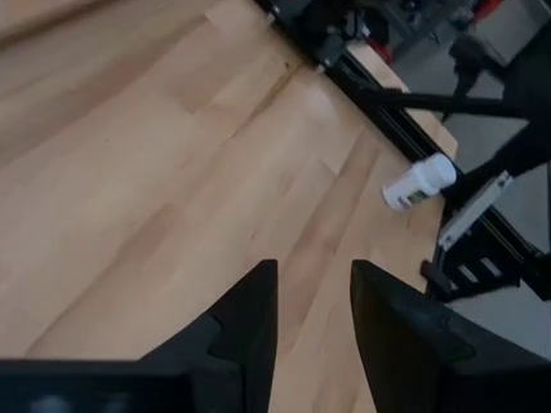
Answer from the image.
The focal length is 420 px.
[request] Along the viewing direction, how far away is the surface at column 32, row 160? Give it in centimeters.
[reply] The depth is 34.9 centimeters.
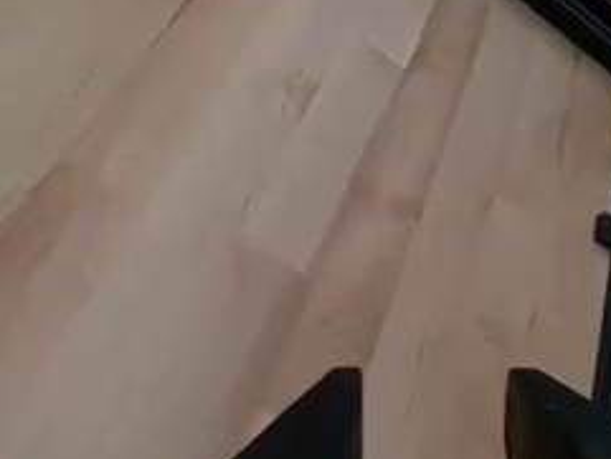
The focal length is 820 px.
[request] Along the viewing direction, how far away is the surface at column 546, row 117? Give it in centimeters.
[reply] The depth is 61.7 centimeters.
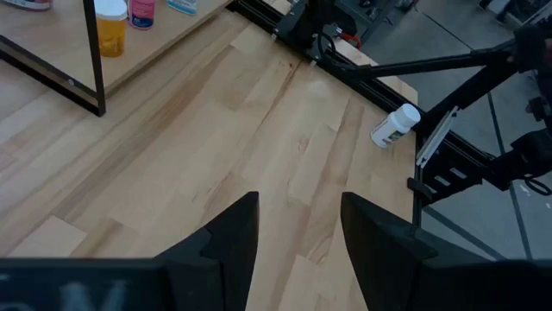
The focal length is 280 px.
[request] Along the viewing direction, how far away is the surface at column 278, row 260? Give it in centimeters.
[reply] The depth is 37.4 centimeters.
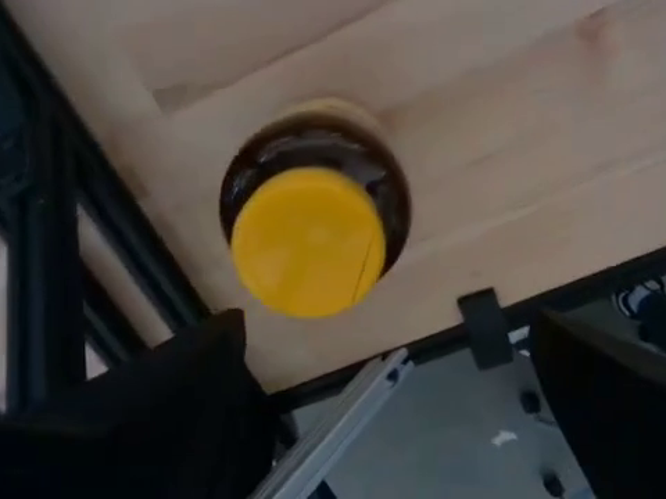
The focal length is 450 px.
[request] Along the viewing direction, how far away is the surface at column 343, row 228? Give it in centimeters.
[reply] The depth is 13.3 centimeters.
